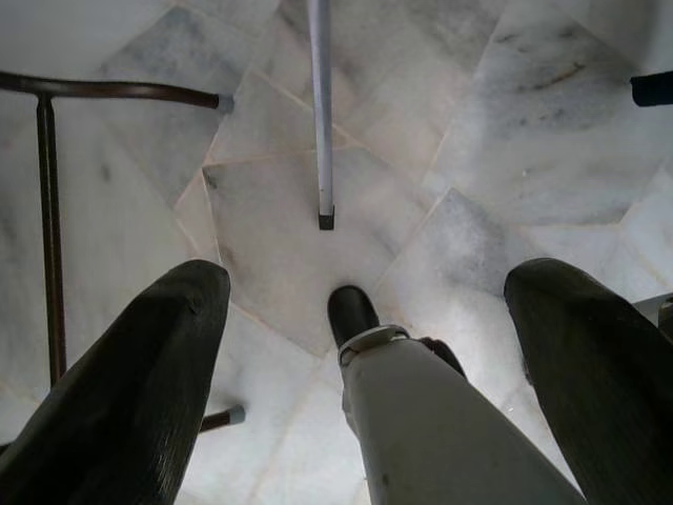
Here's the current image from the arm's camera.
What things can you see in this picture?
Stone floor, metal legs or rods, black gripper fingers, a pale tube with a black tip
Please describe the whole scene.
The camera looks down at a marble floor made of irregular pieces with grey veining. Thin brown metal tubing stands on the left and a silver leg with a dark foot reaches in from the top. Two dark gripper fingers frame the view, with a whitish tube ending in a black tip between them.
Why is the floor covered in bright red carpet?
It isn't; it's pale stone.
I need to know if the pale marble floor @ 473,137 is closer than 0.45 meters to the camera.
No.
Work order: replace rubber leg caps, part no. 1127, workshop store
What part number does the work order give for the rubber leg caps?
1127
